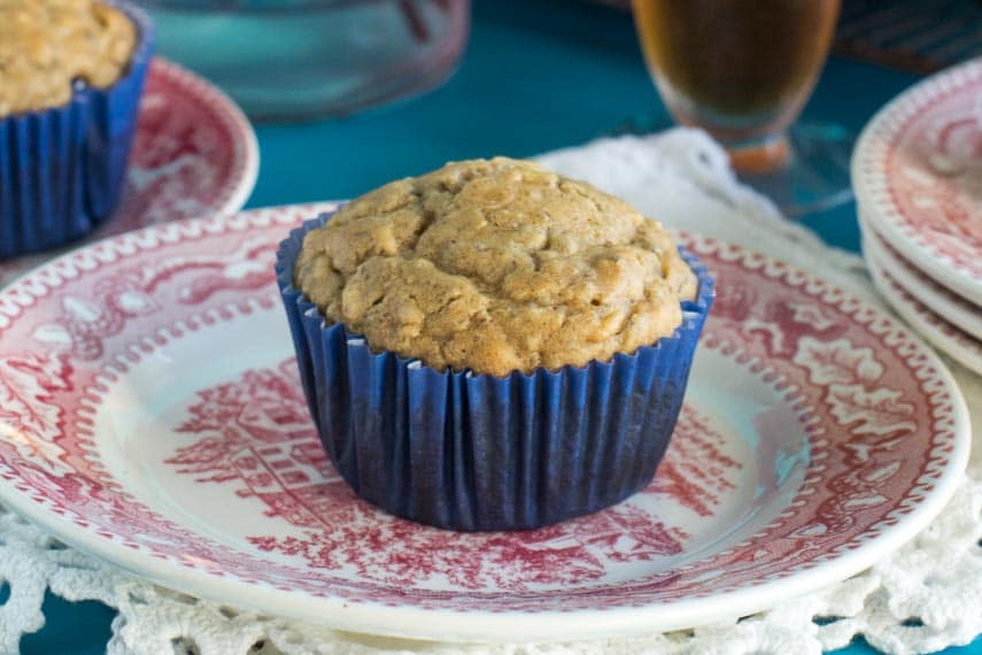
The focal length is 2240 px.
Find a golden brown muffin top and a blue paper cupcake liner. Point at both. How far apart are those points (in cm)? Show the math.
Golden brown muffin top: at (497, 271), depth ≈ 36.3 cm
Blue paper cupcake liner: at (489, 422), depth ≈ 36.0 cm
Gap in the image plane ≈ 2.4 cm
Depth gap = 36.3 - 36.0 = 0.3 cm
Total distance = sqrt(gap in the image plane^2 + depth gap^2) = sqrt(2.4^2 + 0.3^2) = 2.4 cm
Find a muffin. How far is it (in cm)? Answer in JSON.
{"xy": [491, 344], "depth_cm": 35.4}
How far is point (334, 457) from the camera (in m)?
0.382
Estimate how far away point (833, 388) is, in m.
0.403
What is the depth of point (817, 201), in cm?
51.6
